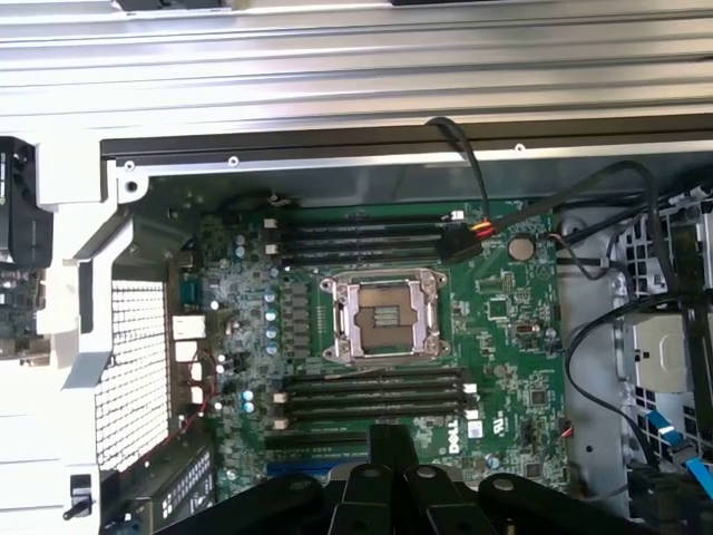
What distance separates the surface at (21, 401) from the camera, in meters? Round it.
0.37 m
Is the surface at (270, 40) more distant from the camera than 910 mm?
no
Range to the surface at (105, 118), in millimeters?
382 mm
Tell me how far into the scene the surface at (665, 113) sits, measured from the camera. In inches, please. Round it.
15 in
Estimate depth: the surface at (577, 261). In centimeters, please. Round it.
37 cm
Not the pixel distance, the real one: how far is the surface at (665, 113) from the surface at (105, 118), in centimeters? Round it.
49 cm
